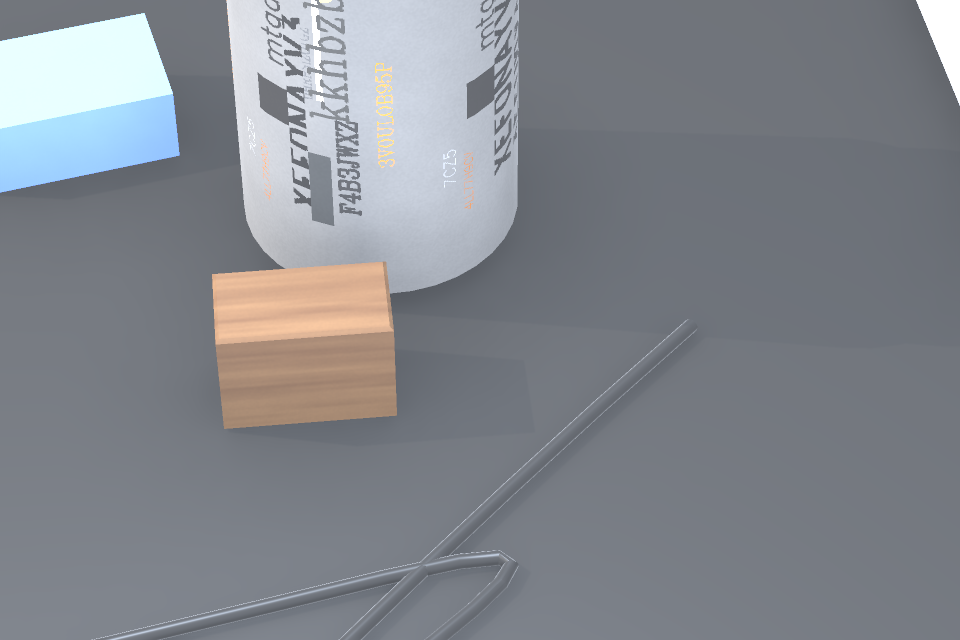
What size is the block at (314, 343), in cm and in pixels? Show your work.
True span ≈ 4.1 cm
Opposite edges: (216, 351), (393, 338)
Span in pixels = √((393 - 216)² + (351 - 338)²) = 177 px
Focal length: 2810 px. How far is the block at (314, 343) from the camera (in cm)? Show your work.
Distance from the camera = focal length · true span / span in pixels = 2810 · 4.1 / 177 = 65.1 cm
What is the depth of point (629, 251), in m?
0.713
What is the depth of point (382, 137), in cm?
65.7
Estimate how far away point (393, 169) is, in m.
0.665
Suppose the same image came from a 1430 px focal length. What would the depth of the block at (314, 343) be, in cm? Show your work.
Distance from the camera = focal length · true span / span in pixels = 1430 · 4.1 / 177 = 33.1 cm
